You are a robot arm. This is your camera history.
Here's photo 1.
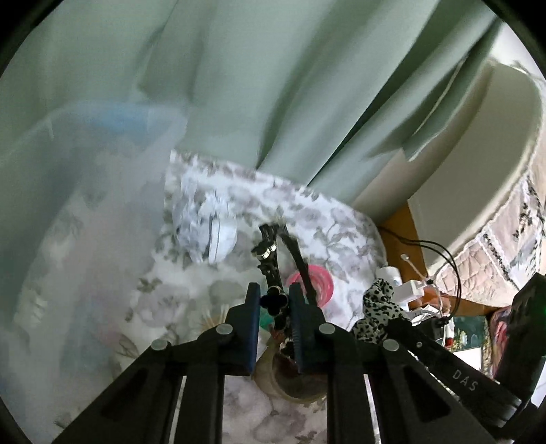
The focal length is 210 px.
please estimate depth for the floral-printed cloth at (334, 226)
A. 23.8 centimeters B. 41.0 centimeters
B.
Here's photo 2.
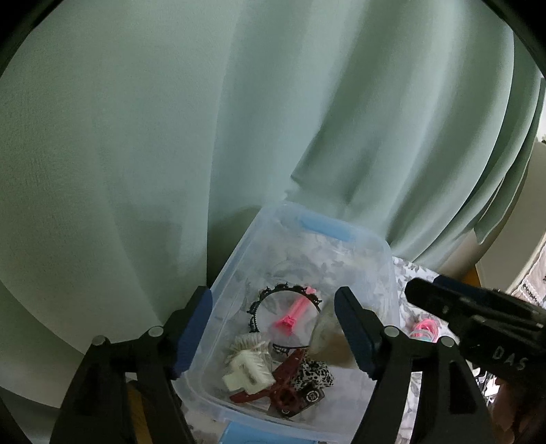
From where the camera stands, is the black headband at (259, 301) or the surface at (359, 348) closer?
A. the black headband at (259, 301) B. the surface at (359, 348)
B.
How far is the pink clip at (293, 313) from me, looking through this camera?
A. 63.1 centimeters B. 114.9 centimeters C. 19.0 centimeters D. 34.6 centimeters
D.
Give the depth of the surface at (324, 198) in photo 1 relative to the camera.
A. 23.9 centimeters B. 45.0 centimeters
B.
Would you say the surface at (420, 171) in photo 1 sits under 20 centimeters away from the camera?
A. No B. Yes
A.
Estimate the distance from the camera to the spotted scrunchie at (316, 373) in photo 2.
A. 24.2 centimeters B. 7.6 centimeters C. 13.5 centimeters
A.
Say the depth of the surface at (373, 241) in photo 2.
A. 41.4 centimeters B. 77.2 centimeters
A.
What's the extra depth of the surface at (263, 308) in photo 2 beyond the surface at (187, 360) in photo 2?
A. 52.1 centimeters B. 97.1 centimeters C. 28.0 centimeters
C.
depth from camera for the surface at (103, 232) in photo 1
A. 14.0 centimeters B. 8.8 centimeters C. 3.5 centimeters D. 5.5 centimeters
B.
